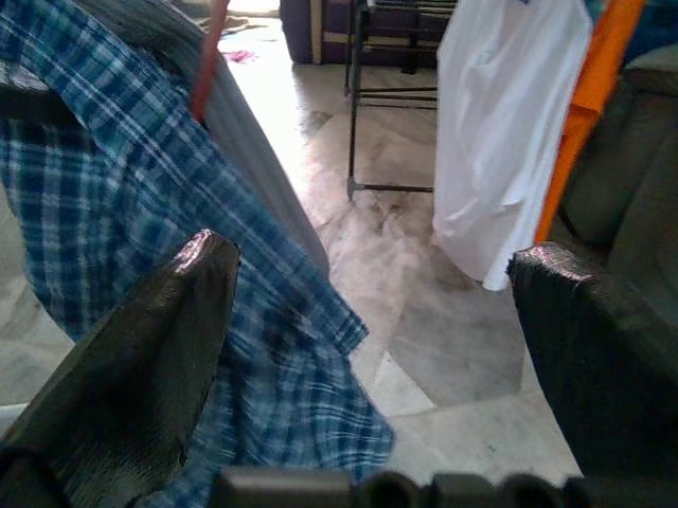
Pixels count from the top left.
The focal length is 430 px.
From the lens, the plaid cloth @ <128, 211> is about 23.5 cm away.
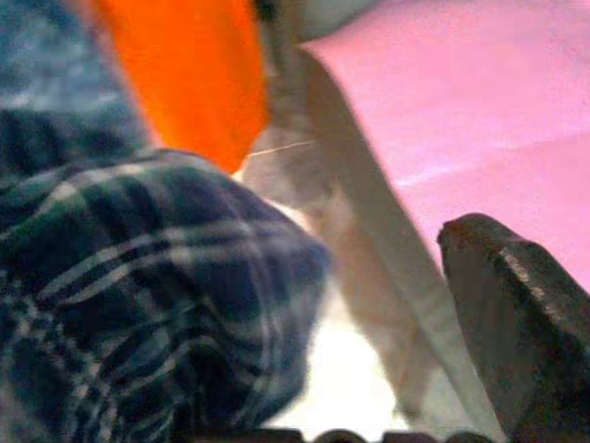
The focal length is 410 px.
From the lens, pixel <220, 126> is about 83.7 cm away.
